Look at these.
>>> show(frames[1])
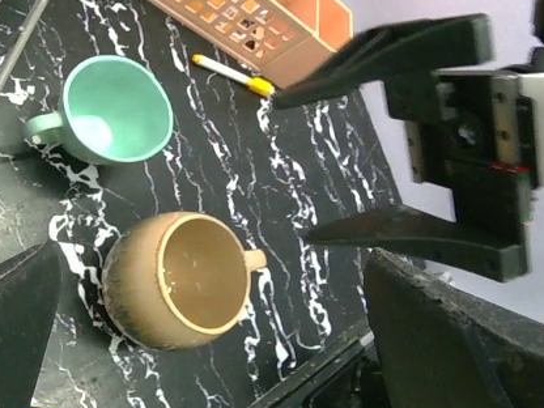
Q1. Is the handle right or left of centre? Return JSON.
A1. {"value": "left"}

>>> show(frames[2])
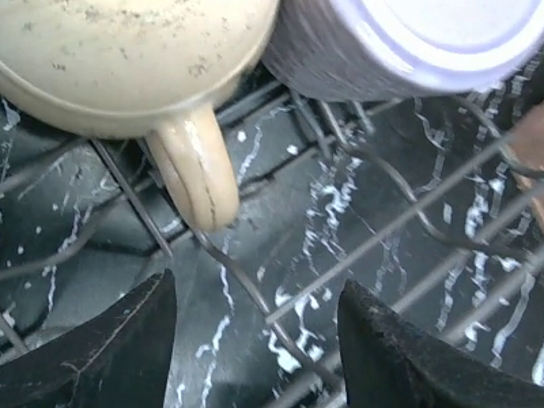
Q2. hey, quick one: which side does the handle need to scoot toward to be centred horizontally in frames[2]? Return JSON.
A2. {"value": "right"}

